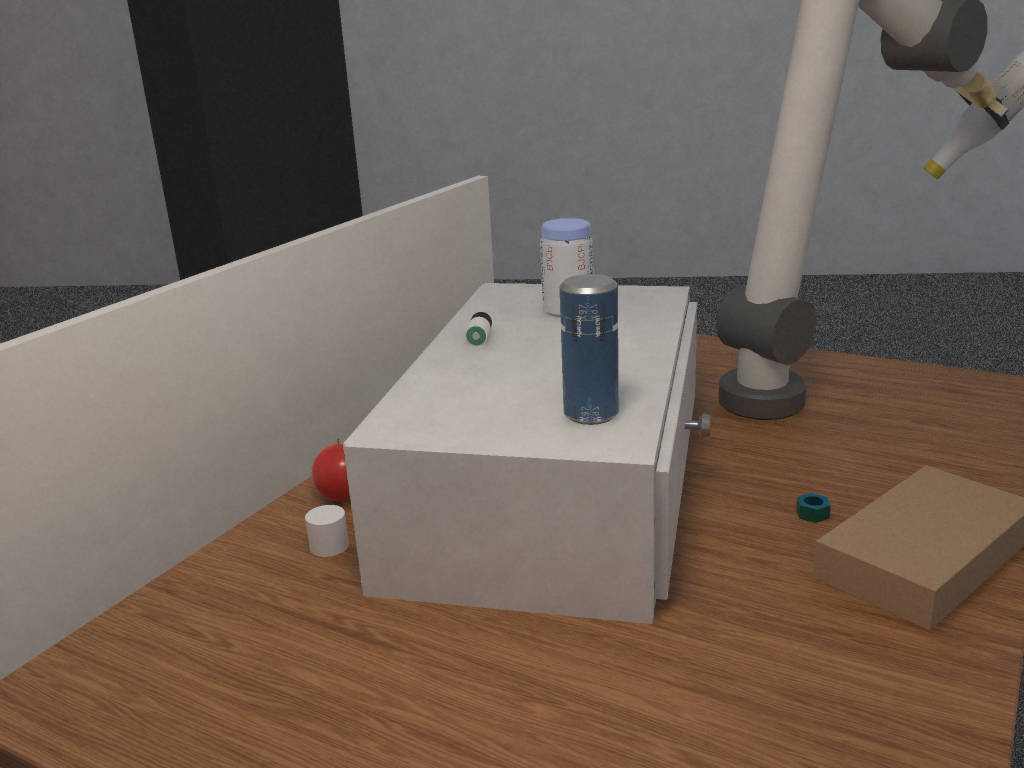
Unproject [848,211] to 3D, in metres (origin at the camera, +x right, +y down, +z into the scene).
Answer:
(1.376, -0.705, 3.904)

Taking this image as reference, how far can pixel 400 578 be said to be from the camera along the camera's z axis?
92.7 cm

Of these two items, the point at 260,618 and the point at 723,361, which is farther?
the point at 723,361

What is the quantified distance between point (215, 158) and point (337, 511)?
118.1cm

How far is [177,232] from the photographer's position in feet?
6.796

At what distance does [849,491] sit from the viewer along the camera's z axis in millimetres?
1087

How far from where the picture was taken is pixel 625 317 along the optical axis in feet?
3.880

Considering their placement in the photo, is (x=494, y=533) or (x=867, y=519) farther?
(x=867, y=519)

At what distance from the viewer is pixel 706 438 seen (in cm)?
123.0

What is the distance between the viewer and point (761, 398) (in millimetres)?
1259

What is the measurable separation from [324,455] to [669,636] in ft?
1.493

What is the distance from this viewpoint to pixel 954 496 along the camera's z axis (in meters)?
0.981

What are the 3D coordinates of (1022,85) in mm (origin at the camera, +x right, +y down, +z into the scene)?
(751, -439, 1405)

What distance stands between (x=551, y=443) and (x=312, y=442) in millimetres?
614

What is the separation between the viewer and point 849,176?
385.1 centimetres

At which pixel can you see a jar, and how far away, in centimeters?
(563,257), 115.6 centimeters

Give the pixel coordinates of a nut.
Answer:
(813, 507)

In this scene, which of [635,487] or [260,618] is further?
[260,618]

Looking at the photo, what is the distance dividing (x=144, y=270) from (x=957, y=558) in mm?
4138
